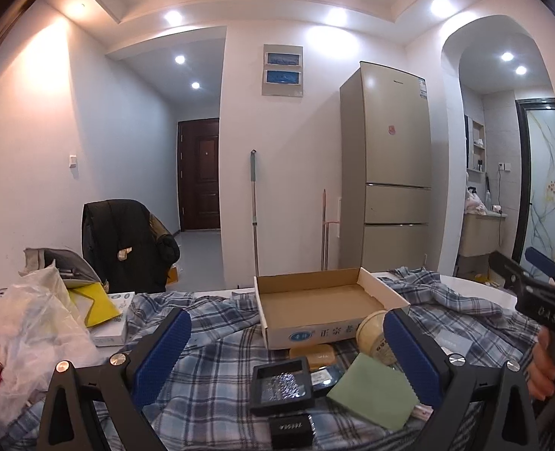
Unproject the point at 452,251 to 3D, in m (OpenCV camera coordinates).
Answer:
(1.438, 0.188, 1.523)

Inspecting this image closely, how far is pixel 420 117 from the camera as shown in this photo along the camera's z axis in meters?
1.22

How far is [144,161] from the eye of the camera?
8.954ft

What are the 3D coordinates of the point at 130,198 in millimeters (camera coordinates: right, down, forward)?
(-1763, -357, 2381)

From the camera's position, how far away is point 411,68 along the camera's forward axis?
156.2cm

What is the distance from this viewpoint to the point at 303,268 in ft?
6.09

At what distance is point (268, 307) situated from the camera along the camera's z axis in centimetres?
40.6

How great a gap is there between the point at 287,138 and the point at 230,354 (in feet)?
5.35

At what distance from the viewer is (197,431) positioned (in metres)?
0.16

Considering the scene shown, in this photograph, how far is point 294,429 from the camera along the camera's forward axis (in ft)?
0.48

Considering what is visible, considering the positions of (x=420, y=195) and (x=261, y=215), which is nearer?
(x=420, y=195)

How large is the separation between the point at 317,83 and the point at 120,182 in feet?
7.27

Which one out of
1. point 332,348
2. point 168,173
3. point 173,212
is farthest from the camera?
point 173,212

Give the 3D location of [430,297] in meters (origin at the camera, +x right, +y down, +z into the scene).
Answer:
(0.309, 0.141, 0.381)

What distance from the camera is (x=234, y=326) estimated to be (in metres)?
0.35

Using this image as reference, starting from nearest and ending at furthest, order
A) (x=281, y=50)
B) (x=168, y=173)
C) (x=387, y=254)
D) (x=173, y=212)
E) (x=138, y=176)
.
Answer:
(x=387, y=254) < (x=281, y=50) < (x=138, y=176) < (x=168, y=173) < (x=173, y=212)

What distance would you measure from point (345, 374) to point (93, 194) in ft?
7.59

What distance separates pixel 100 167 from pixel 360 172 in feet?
7.44

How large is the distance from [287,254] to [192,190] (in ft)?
9.89

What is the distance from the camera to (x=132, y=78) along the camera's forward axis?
201.2 cm

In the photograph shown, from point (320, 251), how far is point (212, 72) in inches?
104.77

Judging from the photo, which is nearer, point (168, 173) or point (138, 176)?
point (138, 176)

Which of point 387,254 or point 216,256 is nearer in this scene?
point 387,254
